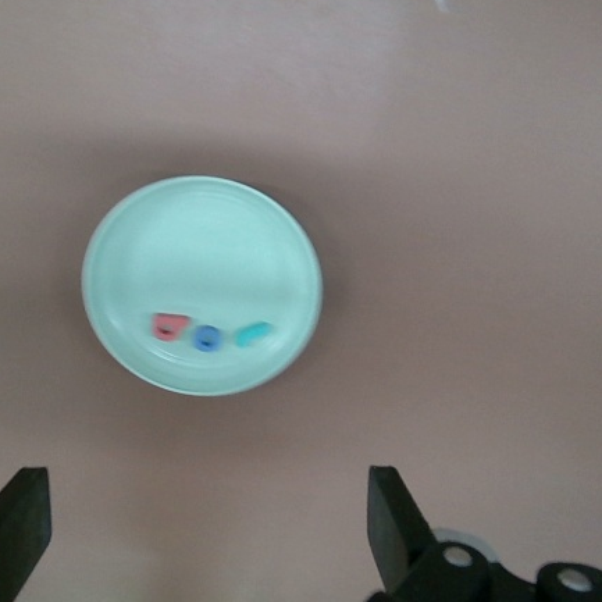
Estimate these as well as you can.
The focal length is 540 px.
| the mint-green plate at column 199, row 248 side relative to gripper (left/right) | left |
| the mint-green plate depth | 46 centimeters |
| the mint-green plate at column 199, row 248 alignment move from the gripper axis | 3 centimeters to the left, then 6 centimeters up |
